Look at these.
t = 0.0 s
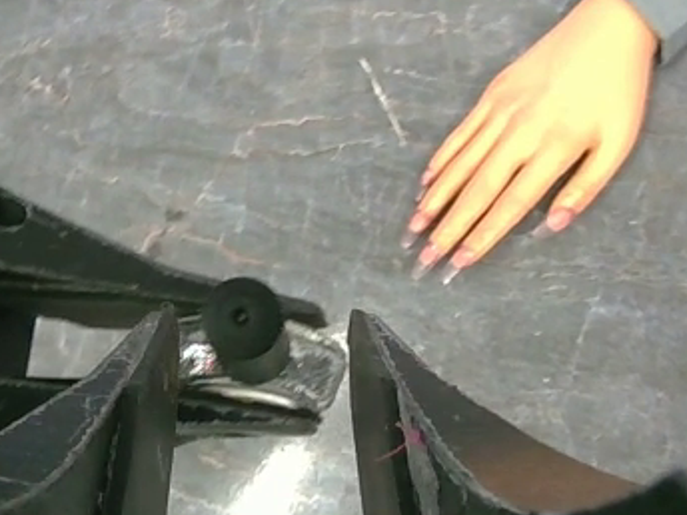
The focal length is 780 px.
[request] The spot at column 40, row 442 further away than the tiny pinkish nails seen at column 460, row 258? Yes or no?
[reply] no
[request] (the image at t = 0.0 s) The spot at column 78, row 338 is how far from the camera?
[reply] 0.501m
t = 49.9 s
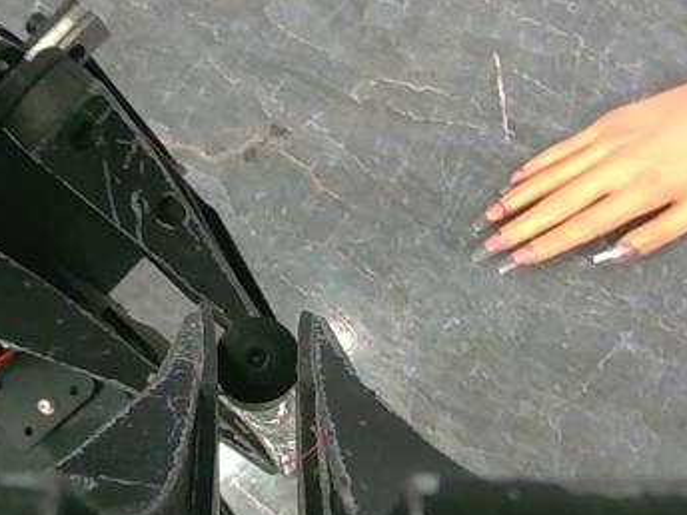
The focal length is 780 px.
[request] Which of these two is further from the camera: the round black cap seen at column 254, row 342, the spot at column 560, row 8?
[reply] the spot at column 560, row 8
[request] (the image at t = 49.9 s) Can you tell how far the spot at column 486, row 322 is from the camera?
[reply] 0.495m
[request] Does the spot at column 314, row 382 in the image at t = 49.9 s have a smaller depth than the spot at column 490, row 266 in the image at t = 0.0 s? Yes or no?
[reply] yes
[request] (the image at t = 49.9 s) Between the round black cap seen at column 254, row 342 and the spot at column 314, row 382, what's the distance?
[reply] 0.025m
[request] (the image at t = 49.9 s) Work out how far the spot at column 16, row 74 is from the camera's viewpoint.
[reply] 0.164m
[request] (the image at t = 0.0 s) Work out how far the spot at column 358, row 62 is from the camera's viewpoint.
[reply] 0.508m
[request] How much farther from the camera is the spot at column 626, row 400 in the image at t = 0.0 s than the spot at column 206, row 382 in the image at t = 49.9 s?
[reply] 0.322m
